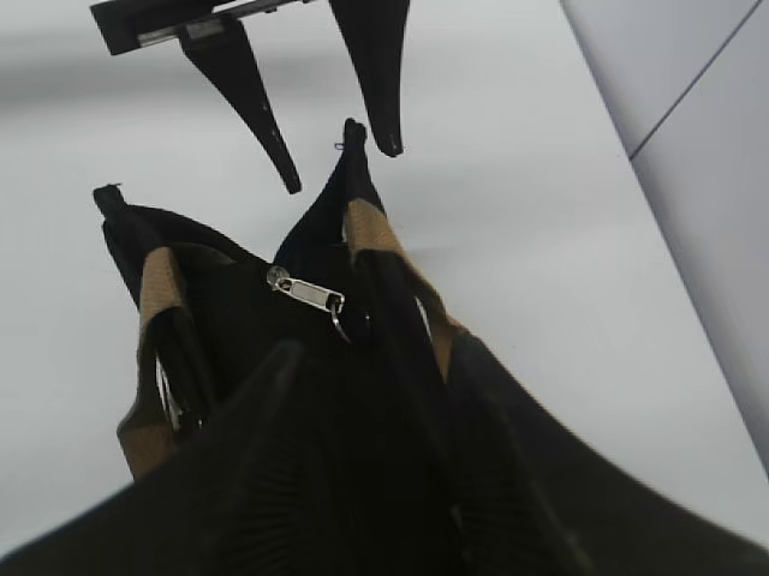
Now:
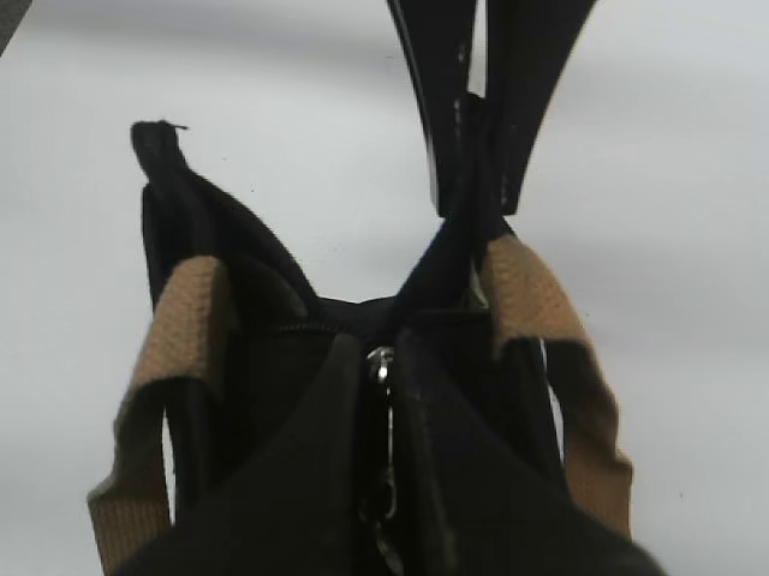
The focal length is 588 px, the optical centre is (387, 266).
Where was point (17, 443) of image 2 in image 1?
[27, 451]
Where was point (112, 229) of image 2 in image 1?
[44, 271]
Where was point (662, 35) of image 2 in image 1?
[439, 18]
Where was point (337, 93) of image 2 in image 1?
[198, 116]
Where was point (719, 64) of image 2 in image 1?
[483, 33]
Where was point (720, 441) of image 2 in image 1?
[530, 301]
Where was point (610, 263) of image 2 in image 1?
[437, 201]
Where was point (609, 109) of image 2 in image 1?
[412, 86]
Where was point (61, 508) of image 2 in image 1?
[81, 484]
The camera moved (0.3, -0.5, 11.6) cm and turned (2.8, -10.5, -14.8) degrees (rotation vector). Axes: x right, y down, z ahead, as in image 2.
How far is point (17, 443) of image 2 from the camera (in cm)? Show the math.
Same point in image 1: (27, 451)
Lens distortion: small
Without the rotation = (27, 451) rotated by (-2.8, 10.5, 14.8) degrees = (123, 386)
Shift in x = 123 - 17 = 106 px
Pixels from centre = 123 - 387 = -264 px
Depth = (focal length * move right - pixels from centre * move ahead) / shift = (588 * 0.3 - (-264) * 11.6) / 106 = (176.4 - (-3062.4)) / 106 = 3238.8 / 106 = 30.6 cm
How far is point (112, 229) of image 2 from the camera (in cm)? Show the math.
Same point in image 1: (44, 271)
Lens distortion: small
Without the rotation = (44, 271) rotated by (-2.8, 10.5, 14.8) degrees = (181, 231)
Shift in x = 181 - 112 = 69 px
Pixels from centre = 181 - 387 = -206 px
Depth = (focal length * move right - pixels from centre * move ahead) / shift = (588 * 0.3 - (-206) * 11.6) / 69 = (176.4 - (-2389.6)) / 69 = 2566 / 69 = 37.2 cm
